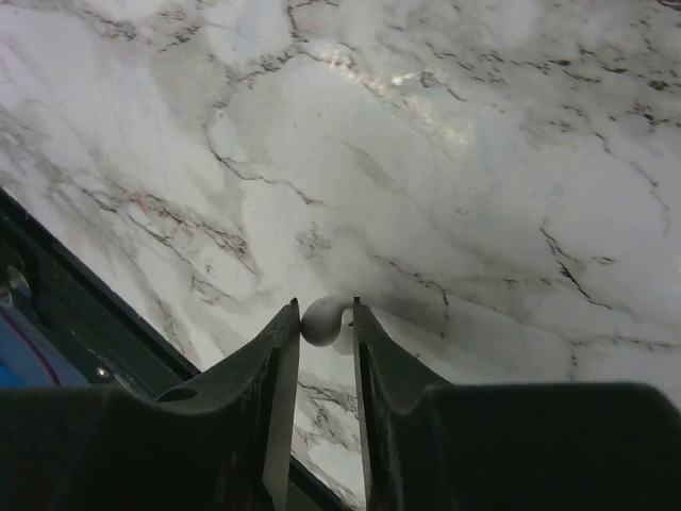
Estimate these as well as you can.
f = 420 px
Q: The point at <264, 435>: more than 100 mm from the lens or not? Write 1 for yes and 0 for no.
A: 0
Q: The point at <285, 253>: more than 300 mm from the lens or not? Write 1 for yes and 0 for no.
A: 0
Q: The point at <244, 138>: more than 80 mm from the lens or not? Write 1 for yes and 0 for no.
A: 1
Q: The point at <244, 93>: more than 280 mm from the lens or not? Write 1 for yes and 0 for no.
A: 0
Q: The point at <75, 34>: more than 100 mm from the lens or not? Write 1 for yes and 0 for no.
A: 1
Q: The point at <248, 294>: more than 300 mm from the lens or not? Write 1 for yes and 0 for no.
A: 0
